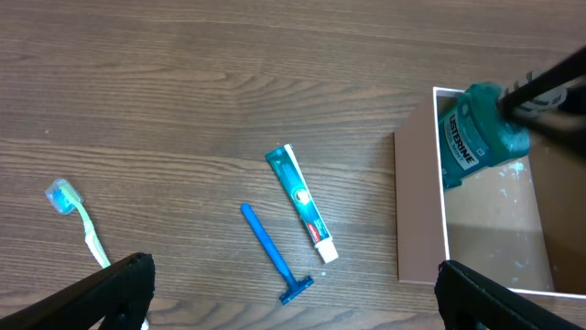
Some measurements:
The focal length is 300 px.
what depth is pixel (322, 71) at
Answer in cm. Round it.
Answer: 41
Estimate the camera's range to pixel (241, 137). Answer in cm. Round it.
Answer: 37
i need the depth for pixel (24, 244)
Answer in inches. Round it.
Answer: 12
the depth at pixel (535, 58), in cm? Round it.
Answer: 45
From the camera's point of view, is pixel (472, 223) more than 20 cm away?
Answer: yes
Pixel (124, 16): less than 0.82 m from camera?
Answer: yes
